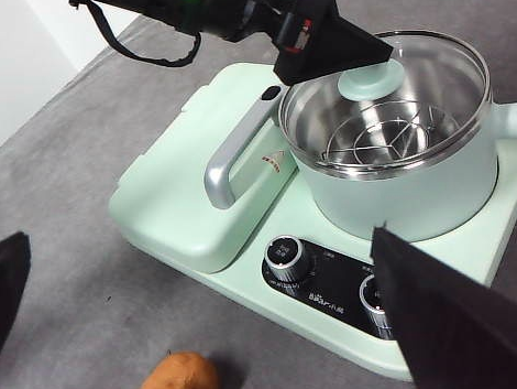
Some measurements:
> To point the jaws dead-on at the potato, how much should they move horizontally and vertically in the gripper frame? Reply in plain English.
14 mm to the left and 257 mm down, then it's aligned.
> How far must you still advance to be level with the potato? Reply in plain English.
About 199 mm along the axis.
